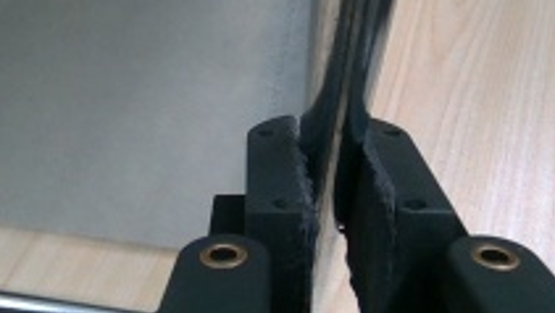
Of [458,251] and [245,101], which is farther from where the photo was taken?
[245,101]

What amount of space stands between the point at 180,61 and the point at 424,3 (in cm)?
12.6

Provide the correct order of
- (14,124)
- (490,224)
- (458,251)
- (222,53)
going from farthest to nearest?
(222,53), (14,124), (490,224), (458,251)

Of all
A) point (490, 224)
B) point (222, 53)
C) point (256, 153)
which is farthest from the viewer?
point (222, 53)

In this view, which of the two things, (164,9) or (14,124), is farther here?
(164,9)

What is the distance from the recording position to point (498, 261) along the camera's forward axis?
0.075 meters

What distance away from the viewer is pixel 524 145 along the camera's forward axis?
0.242 metres

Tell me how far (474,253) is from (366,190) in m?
0.023

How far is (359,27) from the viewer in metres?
0.078

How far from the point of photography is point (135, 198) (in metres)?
0.227

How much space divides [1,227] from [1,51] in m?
0.092

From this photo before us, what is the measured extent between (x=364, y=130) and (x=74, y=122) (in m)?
0.182

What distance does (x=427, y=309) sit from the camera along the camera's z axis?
0.265ft

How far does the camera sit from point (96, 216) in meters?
0.222

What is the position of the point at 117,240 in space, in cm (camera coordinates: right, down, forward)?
(-6.1, 3.2, 21.7)

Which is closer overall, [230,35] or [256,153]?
[256,153]

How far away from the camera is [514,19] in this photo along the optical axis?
0.921 ft

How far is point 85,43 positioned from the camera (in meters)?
0.268

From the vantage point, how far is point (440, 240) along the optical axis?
79mm

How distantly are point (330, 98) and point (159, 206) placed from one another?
0.493ft

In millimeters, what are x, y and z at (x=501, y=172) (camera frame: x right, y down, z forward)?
(92, 6, 236)

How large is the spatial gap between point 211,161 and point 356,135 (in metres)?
0.148

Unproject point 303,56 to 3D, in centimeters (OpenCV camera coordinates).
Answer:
(1.2, -4.7, 26.5)
